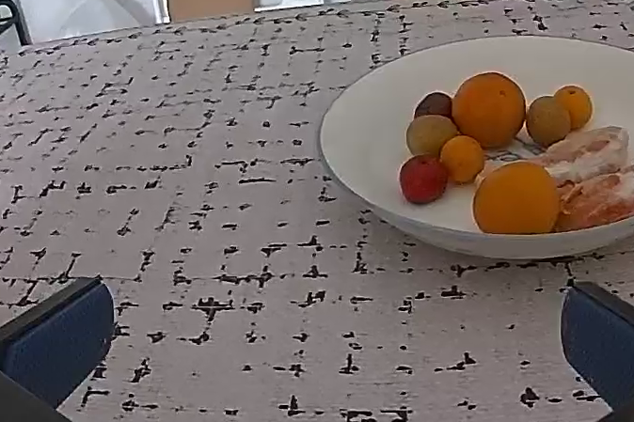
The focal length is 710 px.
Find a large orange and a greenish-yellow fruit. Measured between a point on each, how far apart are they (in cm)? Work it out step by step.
Large orange: pixel (514, 198), depth: about 29.1 cm
Greenish-yellow fruit: pixel (549, 119), depth: about 36.8 cm
Difference across the image: about 5.2 cm
Depth difference = 36.8 - 29.1 = 7.7 cm
Distance = sqrt(difference across the image^2 + depth difference^2) = sqrt(5.2^2 + 7.7^2) = 9.3 cm
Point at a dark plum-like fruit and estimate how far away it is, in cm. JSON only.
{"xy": [433, 106], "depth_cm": 39.4}
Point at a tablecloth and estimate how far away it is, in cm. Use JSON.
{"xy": [218, 211], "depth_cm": 37.6}
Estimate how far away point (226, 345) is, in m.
0.283
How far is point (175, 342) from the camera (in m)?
0.289
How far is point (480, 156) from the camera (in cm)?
35.1
